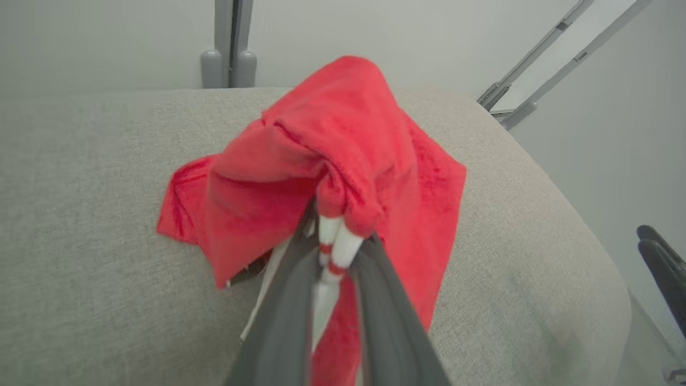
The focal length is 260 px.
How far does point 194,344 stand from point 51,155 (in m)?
0.18

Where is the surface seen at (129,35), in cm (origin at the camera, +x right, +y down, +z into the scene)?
(-34.7, -24.7, 41.3)

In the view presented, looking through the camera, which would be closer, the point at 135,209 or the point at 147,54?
the point at 135,209

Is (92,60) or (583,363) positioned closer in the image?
(583,363)

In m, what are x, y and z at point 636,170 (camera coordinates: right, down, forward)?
(0.877, -0.048, 0.742)

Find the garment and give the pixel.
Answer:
(343, 134)

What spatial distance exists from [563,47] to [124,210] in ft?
4.53

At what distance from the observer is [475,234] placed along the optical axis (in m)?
0.29

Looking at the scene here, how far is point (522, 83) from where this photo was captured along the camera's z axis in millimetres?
1093

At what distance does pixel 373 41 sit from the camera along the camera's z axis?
2.085ft

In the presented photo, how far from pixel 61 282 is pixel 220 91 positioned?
0.726ft

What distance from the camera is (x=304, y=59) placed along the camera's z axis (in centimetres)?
59.7

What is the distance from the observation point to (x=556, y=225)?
373mm

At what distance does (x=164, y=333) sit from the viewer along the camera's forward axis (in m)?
0.15

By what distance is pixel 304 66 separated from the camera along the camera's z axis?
61.4 centimetres

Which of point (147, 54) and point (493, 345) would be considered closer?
point (493, 345)

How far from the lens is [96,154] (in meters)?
0.20

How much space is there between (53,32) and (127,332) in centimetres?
49.0
